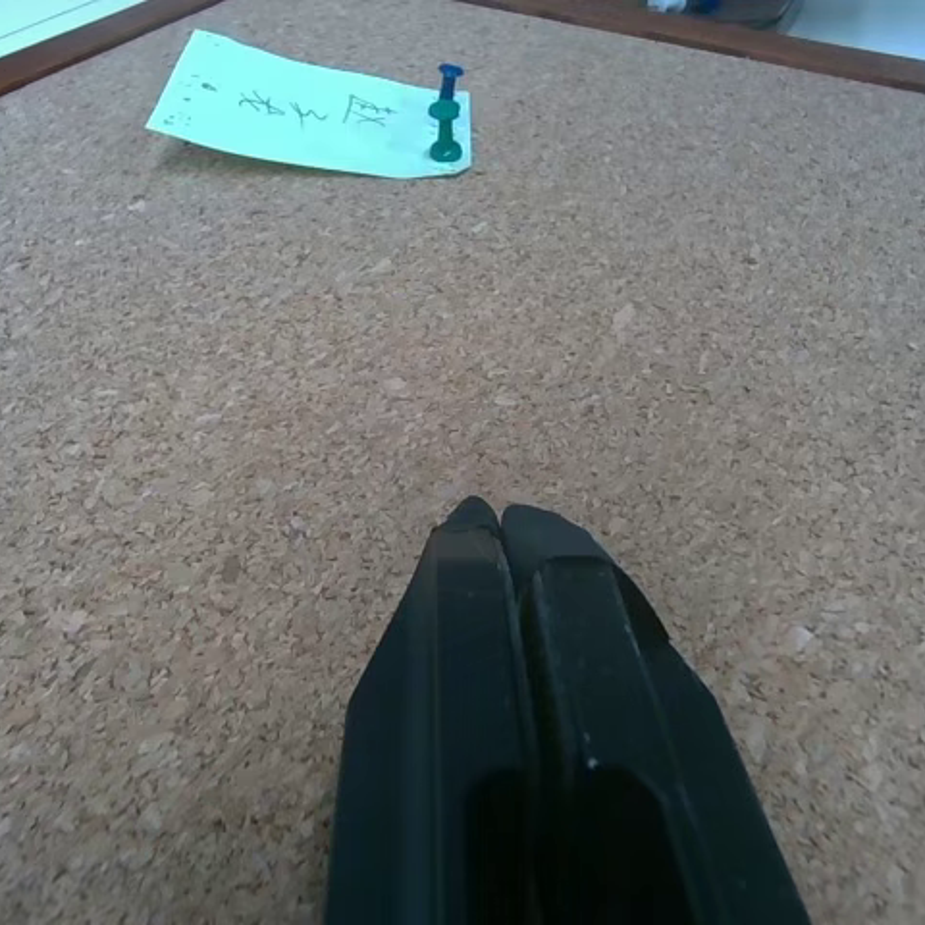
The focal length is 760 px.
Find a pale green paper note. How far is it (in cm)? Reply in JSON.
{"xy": [311, 132], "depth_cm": 19.3}
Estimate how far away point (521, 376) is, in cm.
13.4
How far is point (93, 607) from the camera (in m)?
0.103
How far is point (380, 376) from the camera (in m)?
0.134
